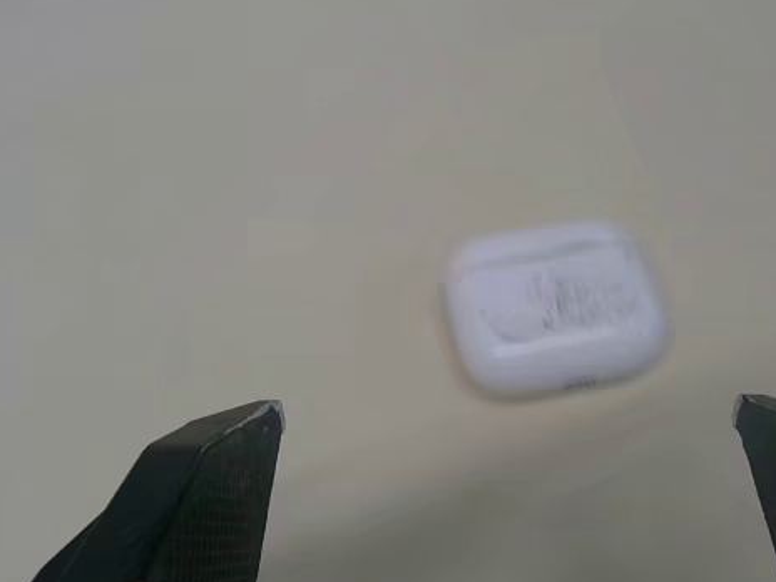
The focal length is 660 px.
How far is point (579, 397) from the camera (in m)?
0.161
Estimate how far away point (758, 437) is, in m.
0.095
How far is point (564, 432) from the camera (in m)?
0.154
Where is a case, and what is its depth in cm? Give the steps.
Location: (557, 308)
Endpoints: (450, 327), (656, 289)
Size in pixels = √((656 - 450)² + (327 - 289)²) = 209 px
Actual size ≈ 5.4 cm
Depth = focal length × actual size / size in pixels = 660 × 5.4 / 209 = 17.1 cm
